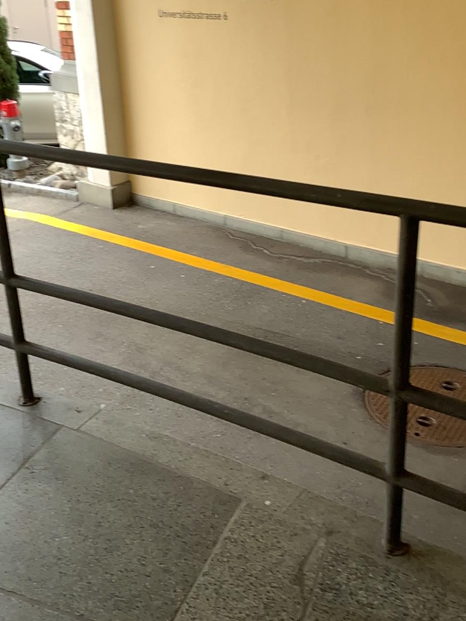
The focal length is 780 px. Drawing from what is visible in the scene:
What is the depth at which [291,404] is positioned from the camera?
14.1ft

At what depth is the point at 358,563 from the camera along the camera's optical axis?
6.60 ft

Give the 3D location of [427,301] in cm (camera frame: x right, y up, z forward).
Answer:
(123, 6, 504)

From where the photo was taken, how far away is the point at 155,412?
10.6 feet

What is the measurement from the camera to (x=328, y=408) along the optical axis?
4275 millimetres

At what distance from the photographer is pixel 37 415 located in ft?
8.72

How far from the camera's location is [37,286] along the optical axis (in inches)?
95.7

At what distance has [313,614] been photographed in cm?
188

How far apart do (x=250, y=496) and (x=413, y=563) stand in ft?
1.56

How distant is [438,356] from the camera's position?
15.5ft

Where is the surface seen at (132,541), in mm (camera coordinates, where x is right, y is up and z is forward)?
(-266, -610, 2101)

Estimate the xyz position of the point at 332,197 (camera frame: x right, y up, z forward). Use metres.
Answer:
(0.24, 0.27, 1.88)

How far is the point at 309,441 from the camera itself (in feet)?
6.53

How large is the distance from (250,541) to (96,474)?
1.77 ft
